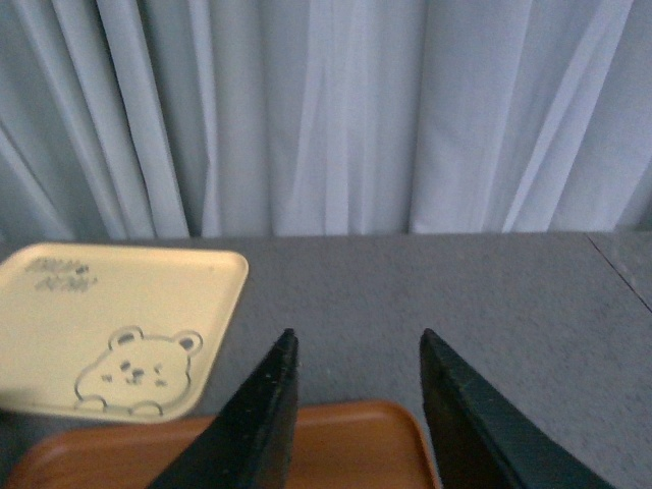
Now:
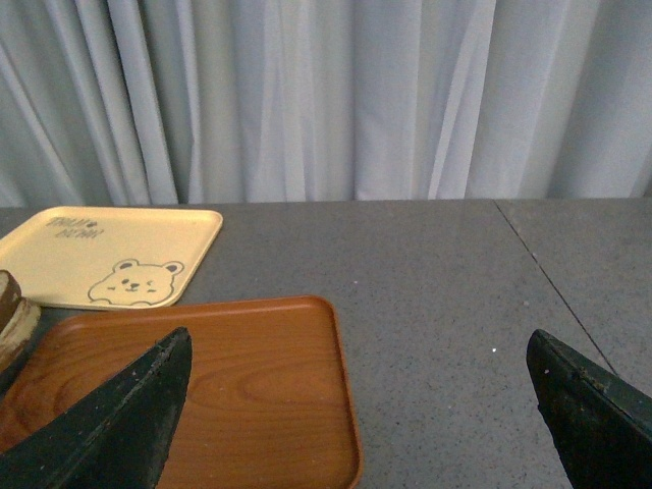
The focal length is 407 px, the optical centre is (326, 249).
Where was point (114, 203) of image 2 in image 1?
[110, 236]
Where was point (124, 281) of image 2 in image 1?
[124, 366]
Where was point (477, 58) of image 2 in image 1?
[599, 57]
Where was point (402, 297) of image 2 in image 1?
[504, 396]
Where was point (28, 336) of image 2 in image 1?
out of view
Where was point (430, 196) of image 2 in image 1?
[505, 228]
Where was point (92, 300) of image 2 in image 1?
[80, 398]
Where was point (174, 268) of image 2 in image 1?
[190, 343]
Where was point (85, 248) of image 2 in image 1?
[72, 307]
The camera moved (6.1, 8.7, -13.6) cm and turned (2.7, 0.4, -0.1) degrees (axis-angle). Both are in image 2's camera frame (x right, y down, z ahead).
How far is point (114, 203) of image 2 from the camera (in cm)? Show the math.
Same point in image 1: (110, 236)
Lens distortion: small
Without the rotation = (110, 236) rotated by (-2.7, -0.4, 0.1) degrees = (106, 255)
Disparity in y = 255 - 203 = 52 px
Pixels from centre = 255 - 249 = 6 px
Depth = (focal length × move down - pixels from centre × move ahead) / disparity = (407 × 8.7 - 6 × (-13.6)) / 52 = (3540.9 - (-81.6)) / 52 = 3622.5 / 52 = 69.7 cm
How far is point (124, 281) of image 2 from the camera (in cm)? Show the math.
Same point in image 1: (124, 366)
Lens distortion: small
Without the rotation = (124, 366) rotated by (-2.7, -0.4, 0.1) degrees = (117, 387)
Disparity in y = 387 - 281 = 106 px
Pixels from centre = 387 - 249 = 138 px
Depth = (focal length × move down - pixels from centre × move ahead) / disparity = (407 × 8.7 - 138 × (-13.6)) / 106 = (3540.9 - (-1876.8)) / 106 = 5417.7 / 106 = 51.1 cm
